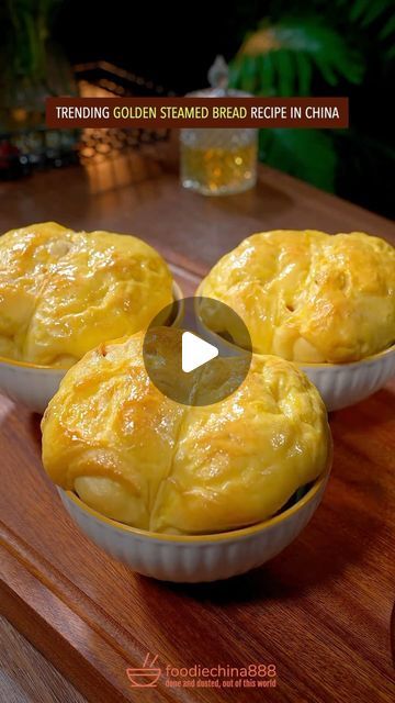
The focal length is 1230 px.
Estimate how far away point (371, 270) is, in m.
0.68
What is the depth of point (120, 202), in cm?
103.2
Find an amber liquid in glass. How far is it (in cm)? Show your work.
Location: (218, 165)
Opposite edges: (181, 167), (256, 163)
Size in pixels = √((256 − 181)² + (167 − 163)²) = 75 px
Actual size ≈ 6.3 cm
Distance = focal length × actual size / size in pixels = 1230 × 6.3 / 75 = 103.3 cm
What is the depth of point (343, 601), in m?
0.60
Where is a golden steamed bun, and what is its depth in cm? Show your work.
Location: (182, 443)
Opposite edges: (44, 434), (327, 449)
Size in pixels = √((327 − 44)² + (449 − 434)²) = 283 px
Actual size ≈ 12.9 cm
Distance = focal length × actual size / size in pixels = 1230 × 12.9 / 283 = 56.1 cm
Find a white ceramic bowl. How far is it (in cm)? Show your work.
Location: (196, 548)
Opposite edges: (89, 537), (306, 524)
Size in pixels = √((306 − 89)² + (537 − 524)²) = 217 px
Actual size ≈ 9.9 cm
Distance = focal length × actual size / size in pixels = 1230 × 9.9 / 217 = 56.1 cm
